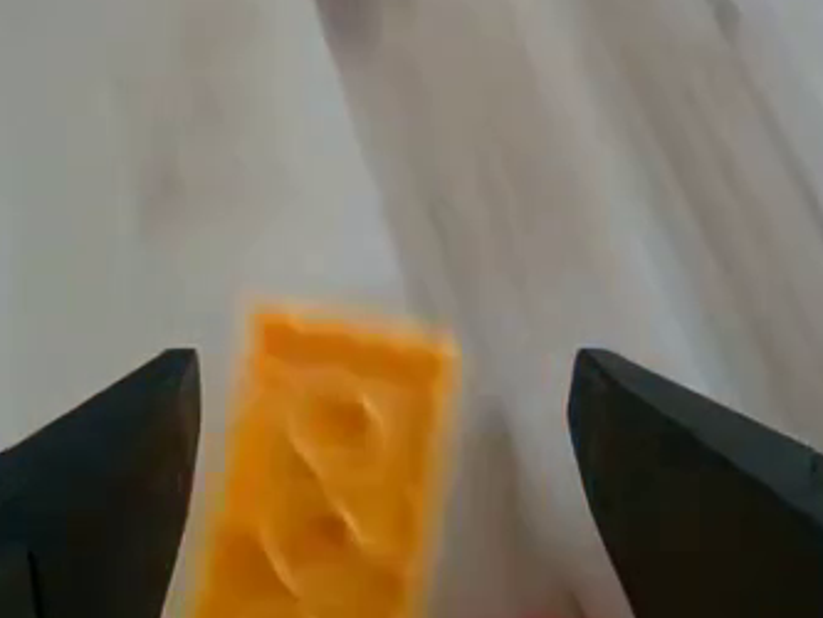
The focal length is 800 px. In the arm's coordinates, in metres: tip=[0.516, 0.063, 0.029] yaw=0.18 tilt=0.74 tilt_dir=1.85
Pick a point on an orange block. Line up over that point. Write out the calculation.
Orange block: at (317, 517)
Spot straight below the gripper: (388, 383)
Offset right in the picture ≈ -0.009 m
Offset up in the picture ≈ -0.018 m
Picture right, in the arm's axes = (cos(yaw), sin(yaw)) = (cos(0.18), sin(0.18)) = (0.984, 0.179)
Picture up, in the arm's axes = (-sin(yaw), cos(yaw)) = (-0.179, 0.984)
Move = offset right * picture right + offset up * picture up = -0.009 * (0.984, 0.179) + (-0.018) * (-0.179, 0.984) = (-0.006, -0.019) m
New position = tip + move = (0.516, 0.063) + (-0.006, -0.019) = (0.510, 0.044) m
Length of the move = sqrt((-0.006)^2 + (-0.019)^2) = 0.01992 m
Lined up to begin with (within 0.02 m)? 0.01992 < 0.02, so yes
